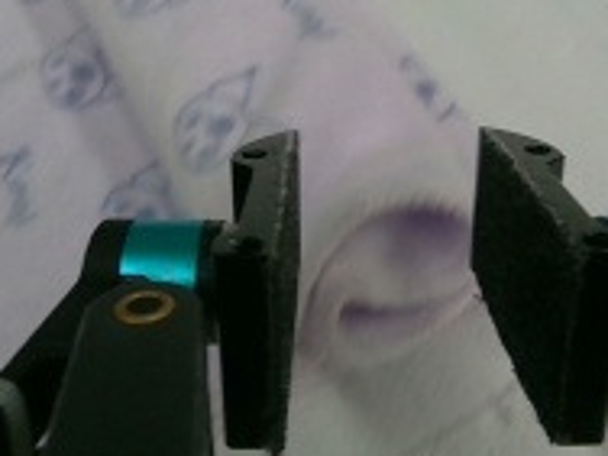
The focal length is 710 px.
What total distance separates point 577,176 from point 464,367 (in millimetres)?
57

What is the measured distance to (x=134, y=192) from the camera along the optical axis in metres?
0.186

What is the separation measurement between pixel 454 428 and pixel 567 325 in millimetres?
83

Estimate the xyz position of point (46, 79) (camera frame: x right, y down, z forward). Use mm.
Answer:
(-76, -44, 207)

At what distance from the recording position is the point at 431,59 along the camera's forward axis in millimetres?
194

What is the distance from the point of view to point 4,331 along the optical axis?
17.4 centimetres

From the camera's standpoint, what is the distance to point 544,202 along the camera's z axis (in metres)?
0.083

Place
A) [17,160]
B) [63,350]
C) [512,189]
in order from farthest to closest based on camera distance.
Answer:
[17,160], [512,189], [63,350]

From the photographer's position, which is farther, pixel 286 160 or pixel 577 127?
pixel 577 127

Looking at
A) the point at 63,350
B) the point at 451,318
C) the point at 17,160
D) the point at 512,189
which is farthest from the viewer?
the point at 17,160

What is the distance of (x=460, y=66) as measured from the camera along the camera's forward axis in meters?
0.192

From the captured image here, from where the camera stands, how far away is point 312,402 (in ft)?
0.521

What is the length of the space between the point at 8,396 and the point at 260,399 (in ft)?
0.088

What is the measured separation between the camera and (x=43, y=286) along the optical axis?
0.583ft

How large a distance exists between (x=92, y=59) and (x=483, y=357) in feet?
0.456

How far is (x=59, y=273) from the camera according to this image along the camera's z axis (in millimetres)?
179

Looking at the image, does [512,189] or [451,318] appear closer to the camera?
[512,189]

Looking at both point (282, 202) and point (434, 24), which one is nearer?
point (282, 202)

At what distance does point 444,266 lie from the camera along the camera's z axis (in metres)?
0.155

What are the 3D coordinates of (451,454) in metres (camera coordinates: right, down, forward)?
(0.031, 0.047, 0.151)

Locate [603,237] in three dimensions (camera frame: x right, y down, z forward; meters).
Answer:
(0.033, 0.001, 0.076)

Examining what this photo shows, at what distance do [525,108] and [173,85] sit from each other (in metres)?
0.093

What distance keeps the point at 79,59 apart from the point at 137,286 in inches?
6.01
